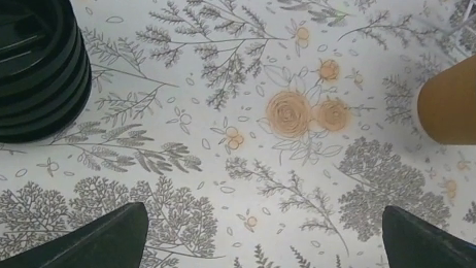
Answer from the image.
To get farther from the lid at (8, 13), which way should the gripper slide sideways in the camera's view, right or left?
right

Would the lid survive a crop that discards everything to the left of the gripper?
no

